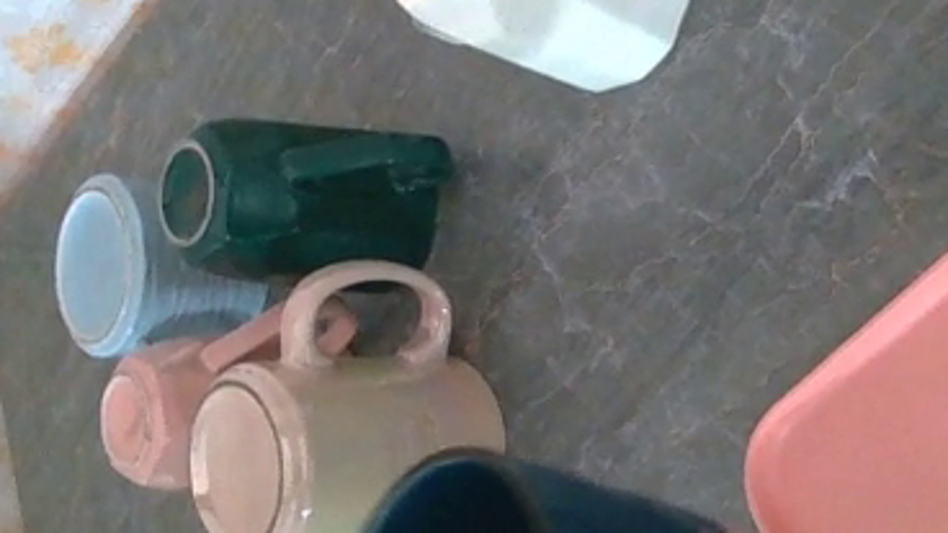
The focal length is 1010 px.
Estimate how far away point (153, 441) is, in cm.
46.4
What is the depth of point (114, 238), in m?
0.547
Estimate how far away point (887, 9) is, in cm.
35.9
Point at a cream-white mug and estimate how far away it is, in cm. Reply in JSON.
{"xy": [302, 439], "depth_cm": 39.0}
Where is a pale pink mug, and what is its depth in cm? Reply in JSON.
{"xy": [158, 387], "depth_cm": 46.6}
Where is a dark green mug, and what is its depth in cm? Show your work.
Position in the image: (261, 196)
Endpoints: (160, 191), (437, 214)
Size in the image = sqrt((437 - 160)**2 + (214 - 191)**2) = 278 px
Real size ~ 12.7 cm
Depth = focal length * real size / size in the image = 1010 * 12.7 / 278 = 46.1 cm
